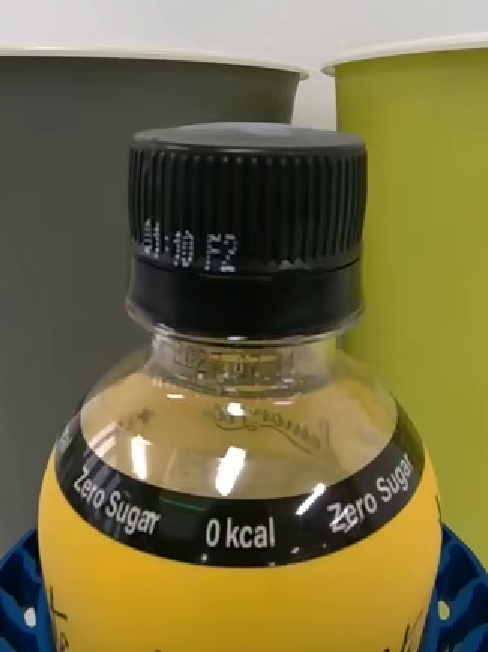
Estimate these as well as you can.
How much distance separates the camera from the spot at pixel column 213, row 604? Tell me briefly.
0.080 m.
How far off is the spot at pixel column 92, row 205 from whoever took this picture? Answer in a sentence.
I'd estimate 0.195 m.
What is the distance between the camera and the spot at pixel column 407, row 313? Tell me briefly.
0.197 m or so.
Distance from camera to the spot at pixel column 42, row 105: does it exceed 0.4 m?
nope
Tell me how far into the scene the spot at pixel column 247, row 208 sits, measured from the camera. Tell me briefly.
Roughly 0.079 m from the viewpoint.
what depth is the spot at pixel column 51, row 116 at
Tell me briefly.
0.178 m or so.
